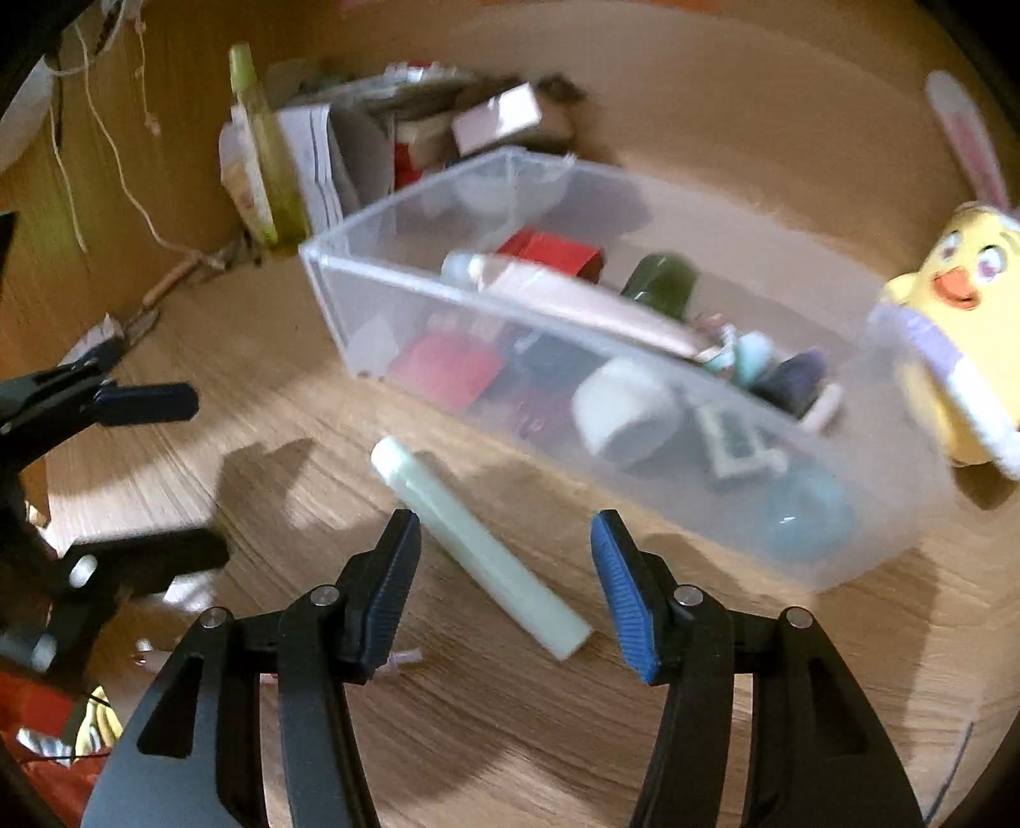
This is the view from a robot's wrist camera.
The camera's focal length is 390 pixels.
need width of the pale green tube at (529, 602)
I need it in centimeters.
1.5 centimeters

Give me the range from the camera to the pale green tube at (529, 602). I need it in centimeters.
11.5 centimeters

